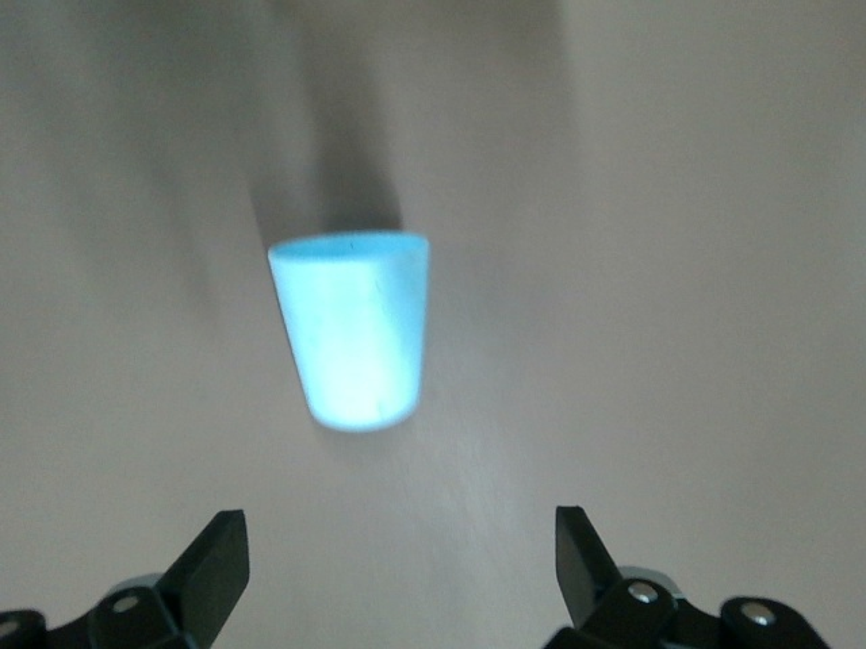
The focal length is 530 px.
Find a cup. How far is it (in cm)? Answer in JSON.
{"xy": [349, 287], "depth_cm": 22.0}
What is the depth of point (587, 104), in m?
0.289
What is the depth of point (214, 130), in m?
0.260
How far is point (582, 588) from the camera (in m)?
0.121
